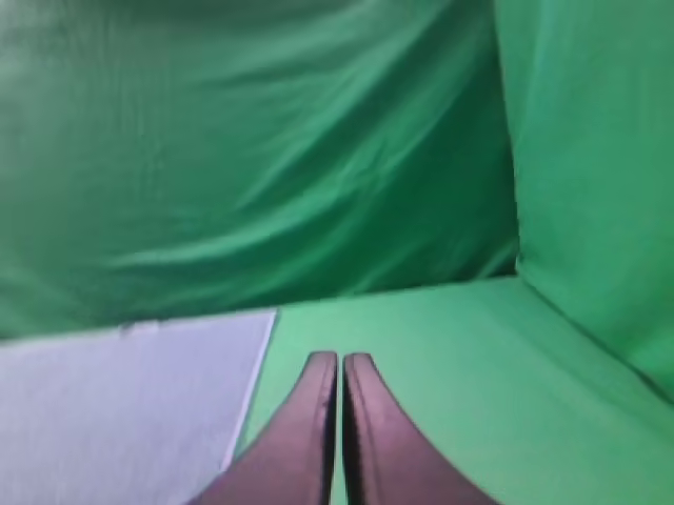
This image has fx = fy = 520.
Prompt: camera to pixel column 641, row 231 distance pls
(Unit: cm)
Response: It's roughly 43.3 centimetres from the lens.

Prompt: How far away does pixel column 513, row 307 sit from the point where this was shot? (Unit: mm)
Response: Estimated at 596 millimetres.

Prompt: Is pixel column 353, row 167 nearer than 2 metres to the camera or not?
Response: yes

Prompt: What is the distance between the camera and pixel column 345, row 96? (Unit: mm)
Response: I'd say 700 millimetres.

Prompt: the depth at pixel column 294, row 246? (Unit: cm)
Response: Estimated at 77.2 centimetres.

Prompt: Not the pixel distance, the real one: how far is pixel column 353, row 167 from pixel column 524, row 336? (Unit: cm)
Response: My estimate is 32.7 centimetres.

